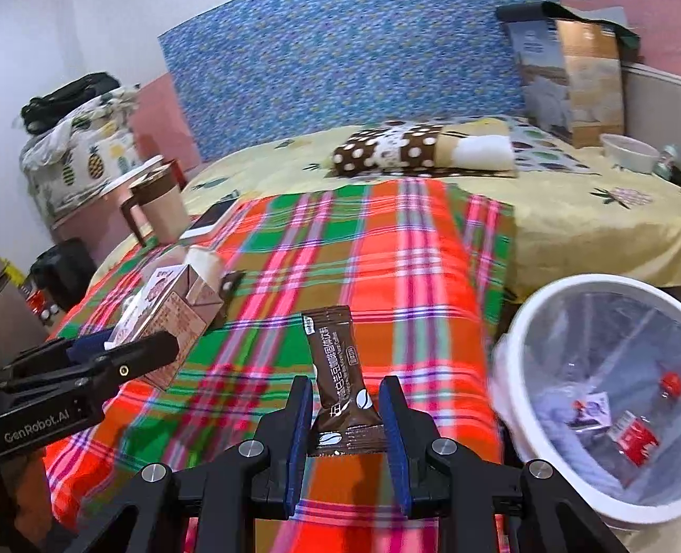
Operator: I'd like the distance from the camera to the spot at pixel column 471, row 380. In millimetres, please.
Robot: 202 millimetres
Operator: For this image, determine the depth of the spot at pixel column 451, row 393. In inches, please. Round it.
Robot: 8 inches
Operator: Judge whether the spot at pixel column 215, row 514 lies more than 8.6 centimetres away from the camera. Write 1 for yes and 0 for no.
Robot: 0
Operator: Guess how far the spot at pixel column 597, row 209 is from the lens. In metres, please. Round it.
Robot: 0.51 metres
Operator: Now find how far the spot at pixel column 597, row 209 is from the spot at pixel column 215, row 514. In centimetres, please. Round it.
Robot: 75 centimetres
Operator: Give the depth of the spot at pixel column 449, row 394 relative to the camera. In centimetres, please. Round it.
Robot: 19 centimetres
